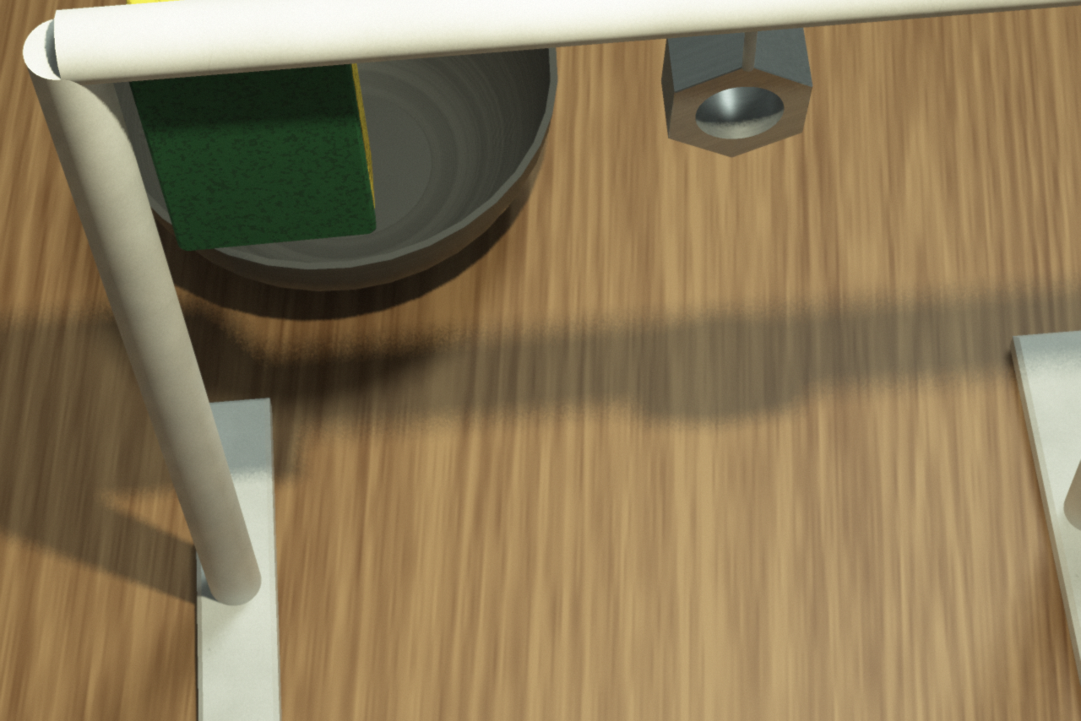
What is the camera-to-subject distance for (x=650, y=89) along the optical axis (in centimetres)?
102.9

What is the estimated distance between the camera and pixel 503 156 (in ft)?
3.234

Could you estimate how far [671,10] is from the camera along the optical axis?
607mm

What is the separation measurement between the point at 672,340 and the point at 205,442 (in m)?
0.245

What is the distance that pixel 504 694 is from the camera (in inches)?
35.18

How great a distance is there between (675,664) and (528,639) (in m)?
0.057

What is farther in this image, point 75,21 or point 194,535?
point 194,535

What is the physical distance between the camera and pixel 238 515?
849mm

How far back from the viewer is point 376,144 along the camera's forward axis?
101.3 cm

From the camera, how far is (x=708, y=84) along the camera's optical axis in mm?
649

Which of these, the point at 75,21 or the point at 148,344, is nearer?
the point at 75,21

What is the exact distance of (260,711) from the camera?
2.886 feet

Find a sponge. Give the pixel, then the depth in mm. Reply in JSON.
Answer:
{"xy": [260, 154], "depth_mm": 659}

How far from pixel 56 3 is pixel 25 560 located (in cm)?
27.3

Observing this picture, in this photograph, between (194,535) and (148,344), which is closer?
(148,344)

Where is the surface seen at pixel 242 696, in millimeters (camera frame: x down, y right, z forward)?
(125, -111, 883)

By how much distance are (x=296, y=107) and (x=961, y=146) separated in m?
0.445

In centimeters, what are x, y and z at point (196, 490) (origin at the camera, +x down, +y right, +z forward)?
(4.5, -11.8, 81.5)
